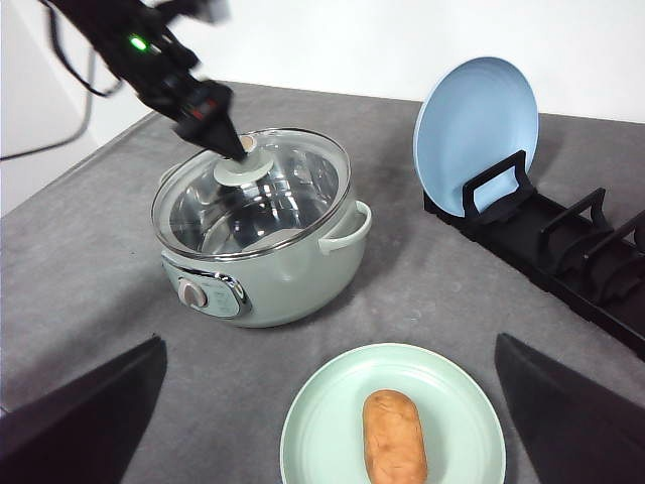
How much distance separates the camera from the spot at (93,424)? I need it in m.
Estimated at 0.081 m.
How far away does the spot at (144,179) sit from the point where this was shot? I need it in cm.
The camera is 85.1 cm from the spot at (144,179).
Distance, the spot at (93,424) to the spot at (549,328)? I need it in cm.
Approximately 50.2 cm.
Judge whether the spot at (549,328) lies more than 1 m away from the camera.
Nope
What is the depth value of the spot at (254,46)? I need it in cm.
Roughly 100.7 cm from the viewpoint.
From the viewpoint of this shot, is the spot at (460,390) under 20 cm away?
Nope
